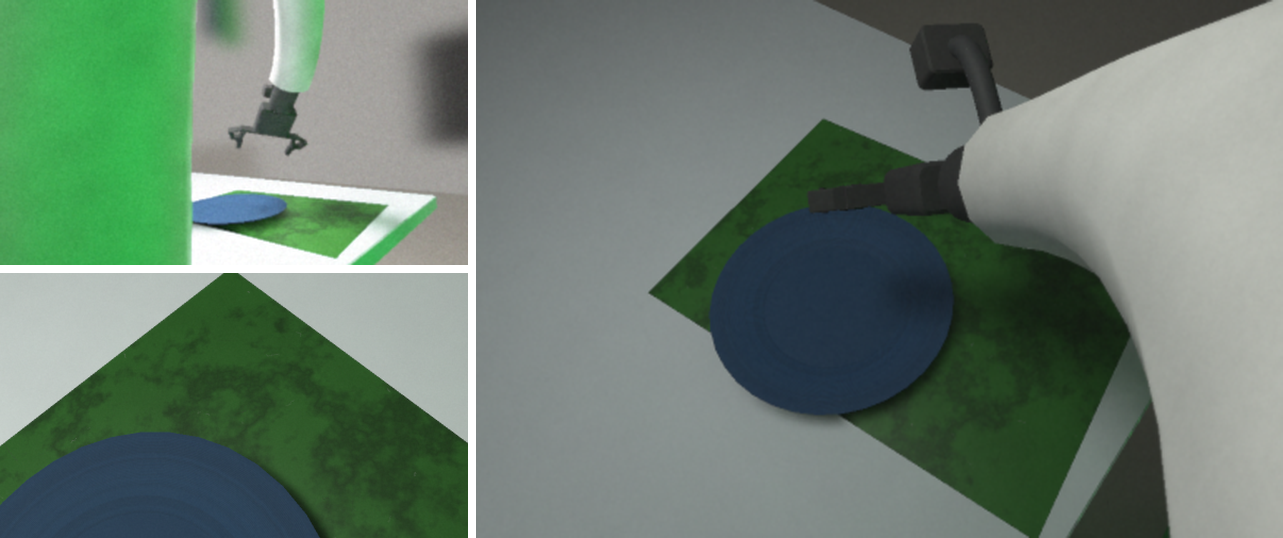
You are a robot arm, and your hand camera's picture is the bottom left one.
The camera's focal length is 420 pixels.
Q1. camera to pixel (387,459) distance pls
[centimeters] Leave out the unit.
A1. 24.9

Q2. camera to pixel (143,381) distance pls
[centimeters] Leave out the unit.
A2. 31.1

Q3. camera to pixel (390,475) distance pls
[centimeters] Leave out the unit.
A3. 24.4

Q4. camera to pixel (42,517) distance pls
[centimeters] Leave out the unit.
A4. 25.8

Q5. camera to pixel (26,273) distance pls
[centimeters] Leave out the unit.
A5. 39.8

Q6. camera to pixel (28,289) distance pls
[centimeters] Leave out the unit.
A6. 38.6

